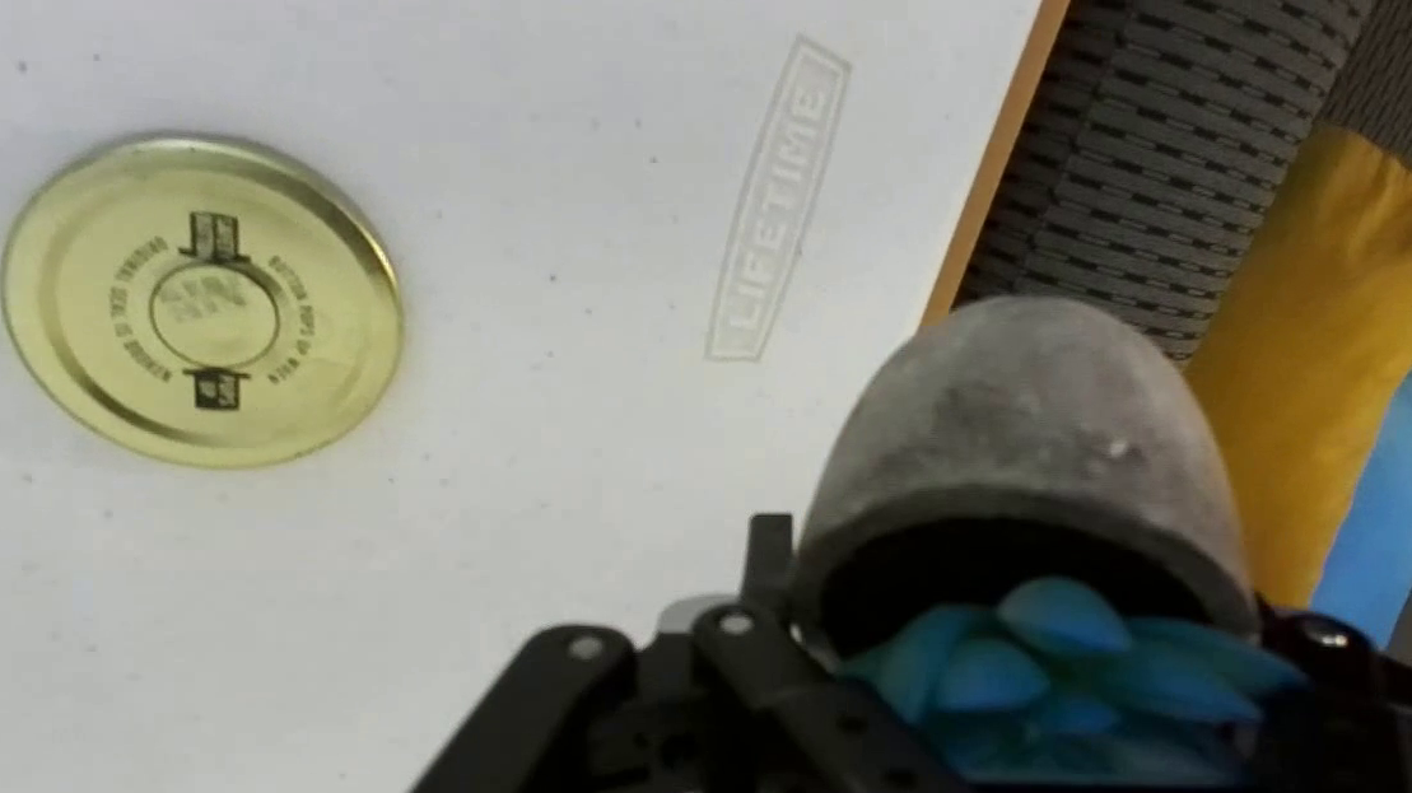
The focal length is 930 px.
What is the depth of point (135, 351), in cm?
17.8
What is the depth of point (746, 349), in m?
0.233
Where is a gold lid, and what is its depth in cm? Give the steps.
Pixel: (203, 290)
Endpoints: (201, 139), (201, 465)
Size in the image = 465 − 139 = 326 px
True size ≈ 6.5 cm
Distance from the camera = focal length × true size ÷ size in the image = 930 × 6.5 ÷ 326 = 18.5 cm
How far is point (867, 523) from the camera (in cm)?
11.4
